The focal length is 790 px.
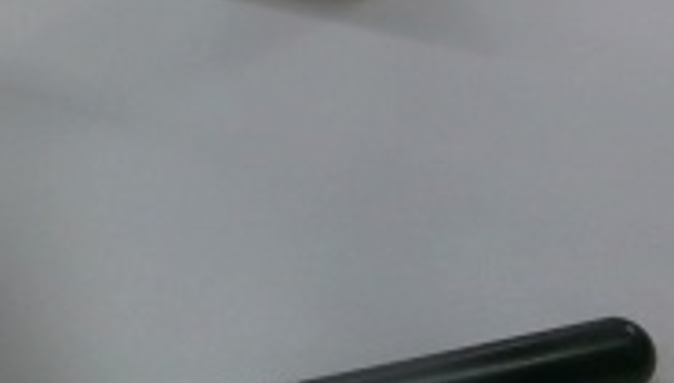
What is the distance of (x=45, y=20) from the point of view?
13.25 inches

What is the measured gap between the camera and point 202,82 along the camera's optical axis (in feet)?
0.96

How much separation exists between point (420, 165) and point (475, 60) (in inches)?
2.69

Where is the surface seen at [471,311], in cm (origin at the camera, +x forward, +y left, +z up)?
(20.7, -3.4, -3.0)

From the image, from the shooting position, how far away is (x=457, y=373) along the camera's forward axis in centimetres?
17.4

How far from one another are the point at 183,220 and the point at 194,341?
4.6 centimetres

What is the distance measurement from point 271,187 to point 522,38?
0.420ft

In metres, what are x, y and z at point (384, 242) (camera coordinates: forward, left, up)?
(0.226, -0.013, -0.014)

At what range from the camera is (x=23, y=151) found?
264 mm

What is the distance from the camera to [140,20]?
1.094 feet

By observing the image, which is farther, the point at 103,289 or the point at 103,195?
the point at 103,195

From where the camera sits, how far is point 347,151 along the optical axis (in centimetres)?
25.9

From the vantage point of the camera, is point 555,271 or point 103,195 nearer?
point 555,271

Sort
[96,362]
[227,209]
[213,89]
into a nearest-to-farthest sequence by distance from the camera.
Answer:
[96,362]
[227,209]
[213,89]

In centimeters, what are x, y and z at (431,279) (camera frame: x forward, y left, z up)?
(21.6, -2.5, -2.3)

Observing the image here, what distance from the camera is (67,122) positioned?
10.91 inches

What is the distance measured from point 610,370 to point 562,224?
61 millimetres

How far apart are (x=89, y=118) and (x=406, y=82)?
115 millimetres

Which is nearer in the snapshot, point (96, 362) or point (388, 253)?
point (96, 362)

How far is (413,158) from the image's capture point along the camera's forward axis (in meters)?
0.26

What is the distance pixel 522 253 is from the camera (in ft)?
0.73

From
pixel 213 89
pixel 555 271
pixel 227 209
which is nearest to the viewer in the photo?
pixel 555 271
